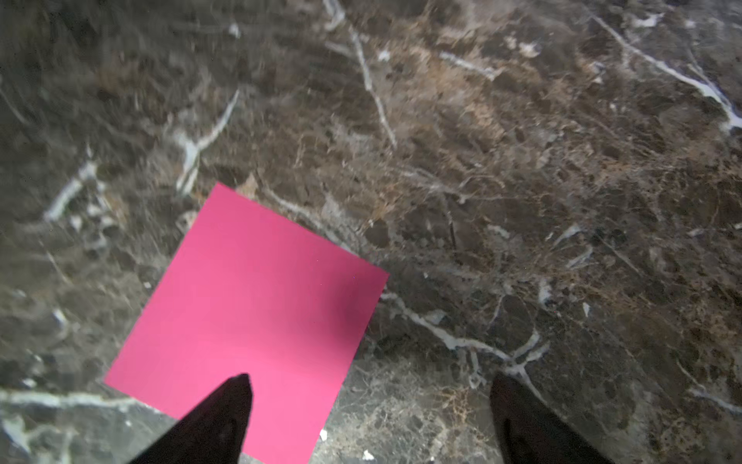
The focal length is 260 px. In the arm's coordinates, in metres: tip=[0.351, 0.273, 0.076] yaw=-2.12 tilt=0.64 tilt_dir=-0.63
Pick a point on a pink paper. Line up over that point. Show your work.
Pink paper: pixel (261, 305)
Where the gripper would land: (362, 347)
Offset right in the image ~ -0.061 m
Offset up in the image ~ 0.023 m
Image right, in the arm's axes = (cos(yaw), sin(yaw)) = (cos(-2.12), sin(-2.12)) = (-0.522, -0.853)
Image up, in the arm's axes = (-sin(yaw), cos(yaw)) = (0.853, -0.522)
Move = offset right * image right + offset up * image up = -0.061 * (-0.522, -0.853) + 0.023 * (0.853, -0.522) = (0.051, 0.040) m
New position = tip + move = (0.351, 0.273) + (0.051, 0.040) = (0.402, 0.313) m
Length of the move = sqrt(0.051**2 + 0.040**2) = 0.065 m
Already lined up (within 0.02 m)? 0.065 >= 0.02, so no
